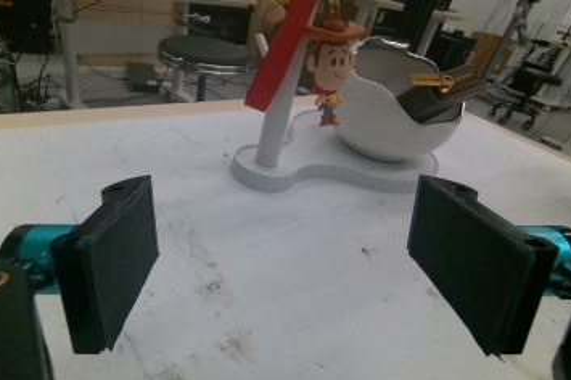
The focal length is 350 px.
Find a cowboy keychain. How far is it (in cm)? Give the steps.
Position in the image: (332, 58)
Edge pixels: (308, 57), (351, 69)
Size in pixels = √((351 - 308)² + (69 - 57)²) = 45 px
Real size ≈ 3.2 cm
Depth = focal length · real size / size in pixels = 350 · 3.2 / 45 = 24.9 cm
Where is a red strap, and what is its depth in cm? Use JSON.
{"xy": [274, 65], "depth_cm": 25.1}
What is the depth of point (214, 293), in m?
0.200
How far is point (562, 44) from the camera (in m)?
2.913
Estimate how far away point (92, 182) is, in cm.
26.3
